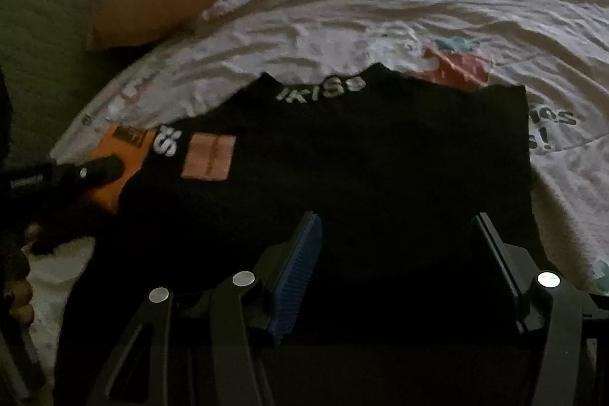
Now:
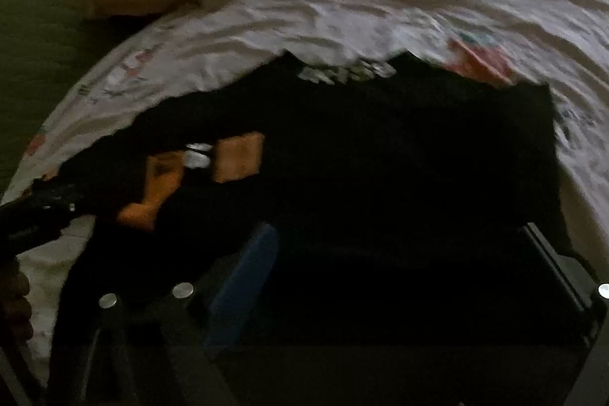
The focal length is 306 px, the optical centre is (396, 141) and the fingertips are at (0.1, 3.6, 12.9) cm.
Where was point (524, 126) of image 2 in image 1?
[496, 131]
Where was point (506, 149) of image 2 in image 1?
[473, 156]
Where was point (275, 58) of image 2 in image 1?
[255, 81]
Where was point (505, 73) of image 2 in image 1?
[479, 76]
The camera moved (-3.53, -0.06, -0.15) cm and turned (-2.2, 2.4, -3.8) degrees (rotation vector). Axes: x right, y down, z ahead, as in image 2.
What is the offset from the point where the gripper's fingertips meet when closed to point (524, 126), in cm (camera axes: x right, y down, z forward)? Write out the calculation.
In image 1: (496, 131)
Lens distortion: too large to triangulate
Depth by eye ≈ 21.2 cm
Right of the camera ≈ 9.5 cm
Down from the camera ≈ -1.1 cm
Offset = (right, down, depth) − fingertips = (9.5, -1.1, 21.2) − (0.1, 3.6, 12.9) = (9.4, -4.7, 8.3) cm
Would the fingertips close on that exact spot? no
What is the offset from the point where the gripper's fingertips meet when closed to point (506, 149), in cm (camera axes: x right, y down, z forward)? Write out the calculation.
In image 1: (473, 156)
Lens distortion: too large to triangulate
Depth by eye ≈ 20.1 cm
Right of the camera ≈ 7.6 cm
Down from the camera ≈ 0.5 cm
Offset = (right, down, depth) − fingertips = (7.6, 0.5, 20.1) − (0.1, 3.6, 12.9) = (7.5, -3.1, 7.2) cm
Would the fingertips close on that exact spot? no
